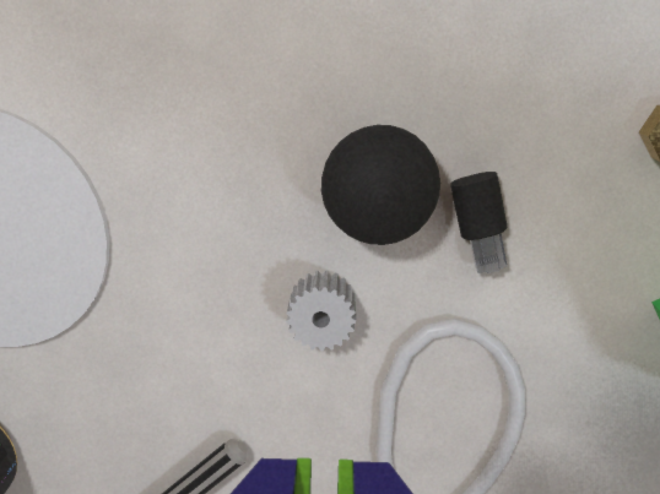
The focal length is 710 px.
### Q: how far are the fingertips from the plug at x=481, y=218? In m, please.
About 0.189 m

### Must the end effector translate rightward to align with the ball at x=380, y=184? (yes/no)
Yes

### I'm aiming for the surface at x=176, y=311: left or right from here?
Left

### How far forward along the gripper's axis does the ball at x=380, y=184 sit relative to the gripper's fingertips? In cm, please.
About 15.2 cm

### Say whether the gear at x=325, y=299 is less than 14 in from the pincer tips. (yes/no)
Yes

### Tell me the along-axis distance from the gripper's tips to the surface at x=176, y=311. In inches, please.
About 7.7 in

